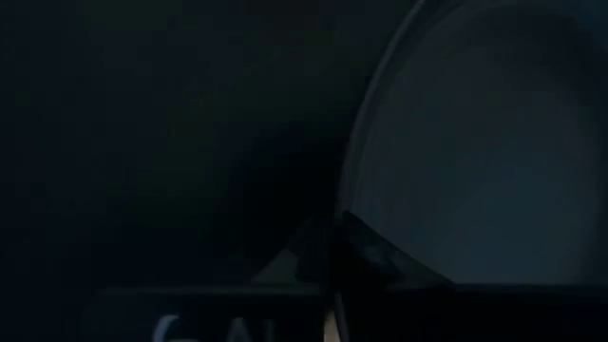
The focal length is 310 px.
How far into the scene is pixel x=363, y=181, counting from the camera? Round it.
13 cm
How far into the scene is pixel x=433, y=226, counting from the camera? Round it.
14 cm
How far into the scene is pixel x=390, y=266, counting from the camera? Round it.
7 cm
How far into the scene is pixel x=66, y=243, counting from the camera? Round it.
14 cm
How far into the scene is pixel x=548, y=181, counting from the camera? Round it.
16 cm
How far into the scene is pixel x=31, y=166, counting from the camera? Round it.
13 cm
